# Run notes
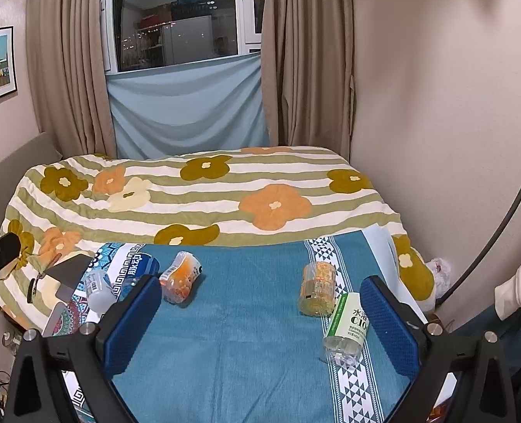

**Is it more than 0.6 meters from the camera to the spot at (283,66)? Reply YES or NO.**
YES

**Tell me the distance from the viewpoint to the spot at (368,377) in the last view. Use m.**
0.27

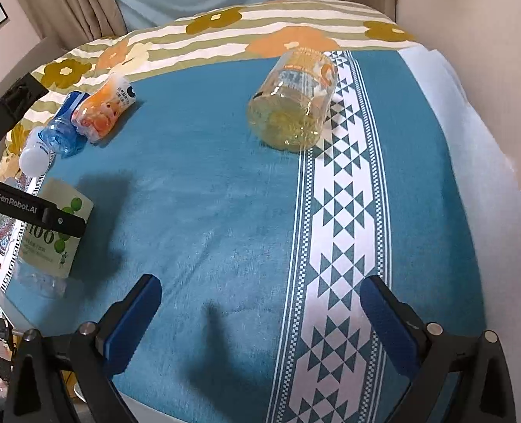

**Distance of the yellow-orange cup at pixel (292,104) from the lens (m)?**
0.15

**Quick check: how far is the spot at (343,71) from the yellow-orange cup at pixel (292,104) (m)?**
0.14

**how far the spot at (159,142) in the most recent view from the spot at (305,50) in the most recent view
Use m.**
0.17

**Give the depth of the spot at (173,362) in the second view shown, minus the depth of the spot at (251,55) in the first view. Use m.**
-1.14

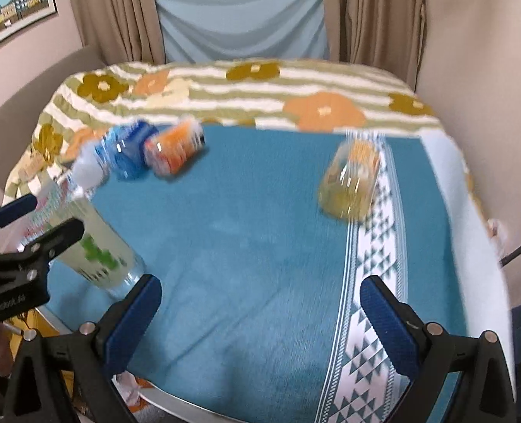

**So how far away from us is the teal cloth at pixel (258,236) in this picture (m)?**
0.26

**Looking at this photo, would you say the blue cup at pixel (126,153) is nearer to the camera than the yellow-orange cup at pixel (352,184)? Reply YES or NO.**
NO

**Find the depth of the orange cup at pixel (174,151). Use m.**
0.30

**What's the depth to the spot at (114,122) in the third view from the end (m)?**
1.37

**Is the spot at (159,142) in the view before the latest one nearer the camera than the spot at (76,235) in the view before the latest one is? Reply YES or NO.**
NO

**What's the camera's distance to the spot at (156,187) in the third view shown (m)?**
0.32

